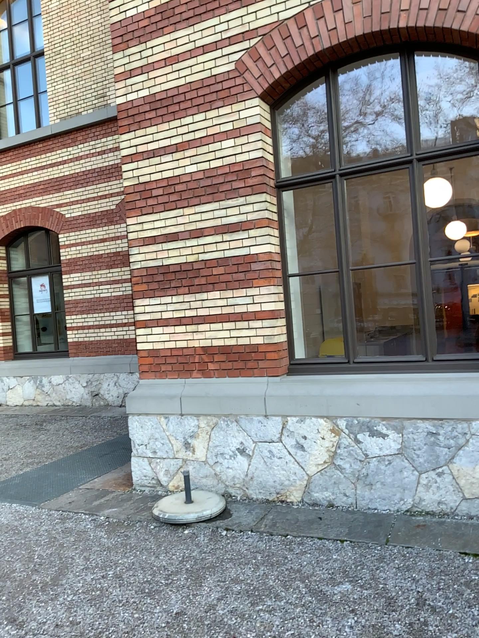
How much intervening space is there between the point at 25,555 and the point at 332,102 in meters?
4.20

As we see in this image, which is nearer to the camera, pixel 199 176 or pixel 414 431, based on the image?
pixel 414 431

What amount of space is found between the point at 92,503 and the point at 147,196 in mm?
2820

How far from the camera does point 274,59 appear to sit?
4.34 metres

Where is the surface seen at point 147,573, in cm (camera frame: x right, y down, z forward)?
(-57, 163, 330)

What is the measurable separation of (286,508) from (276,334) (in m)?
1.41

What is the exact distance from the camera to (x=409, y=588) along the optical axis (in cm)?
286

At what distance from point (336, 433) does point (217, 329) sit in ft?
4.50

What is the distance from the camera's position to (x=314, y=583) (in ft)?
9.84

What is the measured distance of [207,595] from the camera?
2.97 m

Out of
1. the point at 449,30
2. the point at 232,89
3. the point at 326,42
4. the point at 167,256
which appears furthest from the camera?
the point at 167,256

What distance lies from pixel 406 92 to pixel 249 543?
11.8 feet

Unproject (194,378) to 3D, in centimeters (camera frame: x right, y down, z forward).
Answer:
(-40, 61, 479)

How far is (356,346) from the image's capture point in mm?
4566

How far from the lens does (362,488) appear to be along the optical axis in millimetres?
4062

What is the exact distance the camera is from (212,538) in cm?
372

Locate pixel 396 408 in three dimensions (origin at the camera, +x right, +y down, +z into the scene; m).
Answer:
(1.19, 0.73, 3.96)

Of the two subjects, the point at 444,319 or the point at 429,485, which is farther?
the point at 444,319

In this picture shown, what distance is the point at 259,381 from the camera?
14.7 feet

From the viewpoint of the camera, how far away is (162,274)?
194 inches

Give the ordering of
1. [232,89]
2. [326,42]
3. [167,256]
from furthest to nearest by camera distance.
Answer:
[167,256]
[232,89]
[326,42]

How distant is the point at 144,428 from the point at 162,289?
1.32m

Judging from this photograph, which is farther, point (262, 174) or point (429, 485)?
point (262, 174)
